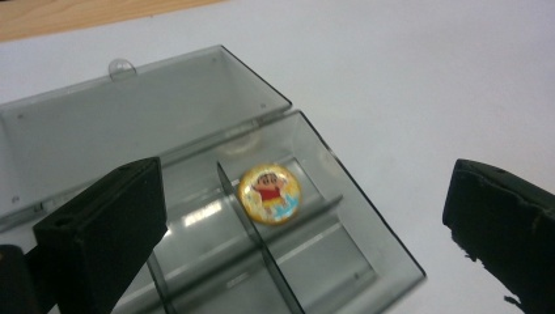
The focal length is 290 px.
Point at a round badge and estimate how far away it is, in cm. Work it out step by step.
Location: (268, 186)
Edges: (238, 194), (300, 194)
Apparent span = 300 - 238 = 62 px
True span ≈ 4.3 cm
Depth = focal length × true span / apparent span = 290 × 4.3 / 62 = 20.1 cm
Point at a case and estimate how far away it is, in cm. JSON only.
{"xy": [187, 109], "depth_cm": 23.5}
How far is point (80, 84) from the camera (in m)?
0.233
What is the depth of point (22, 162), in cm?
19.6
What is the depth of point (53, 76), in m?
0.234
